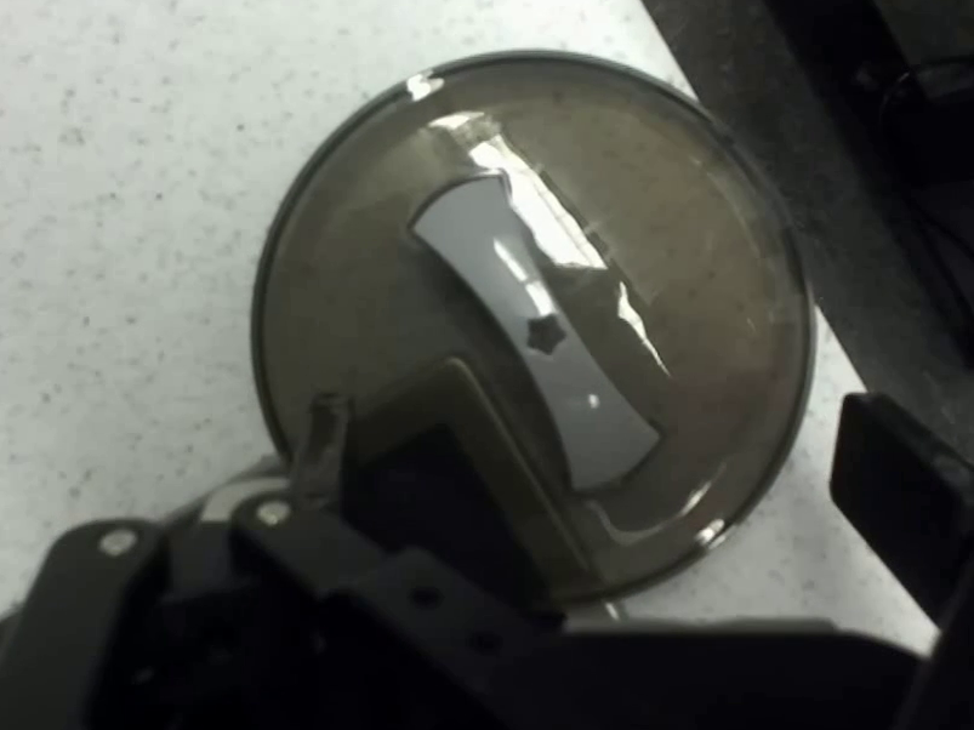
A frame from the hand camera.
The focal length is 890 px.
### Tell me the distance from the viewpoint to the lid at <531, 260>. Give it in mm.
Roughly 168 millimeters.

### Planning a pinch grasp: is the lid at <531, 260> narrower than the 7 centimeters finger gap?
No.

